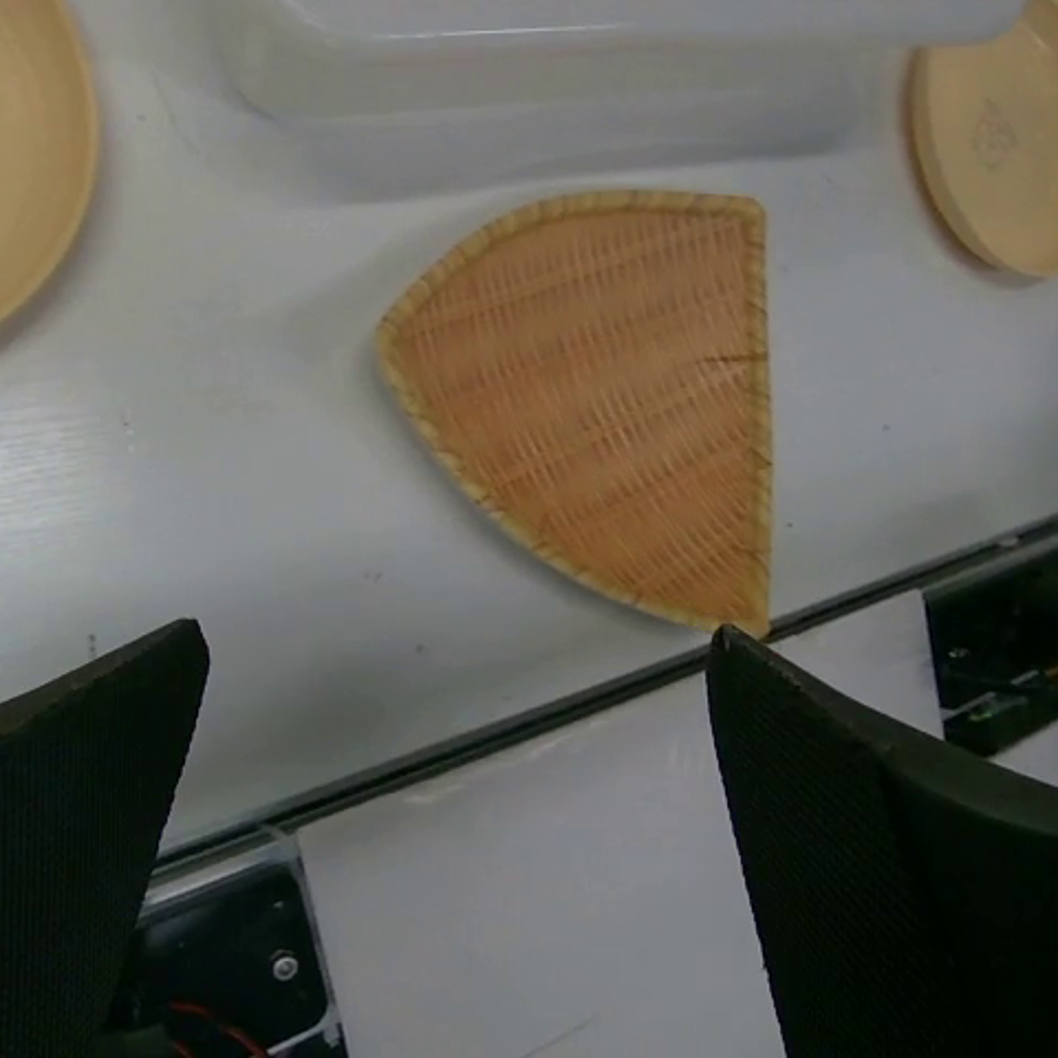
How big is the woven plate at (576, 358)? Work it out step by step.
Actual span ≈ 17.8 cm
Edge pixels: (574, 197), (574, 576)
Apparent span = 576 - 197 = 379 px
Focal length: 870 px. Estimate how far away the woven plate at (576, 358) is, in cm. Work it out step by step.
Distance = focal length × actual span / apparent span = 870 × 17.8 / 379 = 40.9 cm
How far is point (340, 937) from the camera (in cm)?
37.5
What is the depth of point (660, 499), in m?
0.434
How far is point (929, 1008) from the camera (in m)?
0.073
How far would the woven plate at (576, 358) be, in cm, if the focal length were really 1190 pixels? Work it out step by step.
Distance = focal length × actual span / apparent span = 1190 × 17.8 / 379 = 55.9 cm
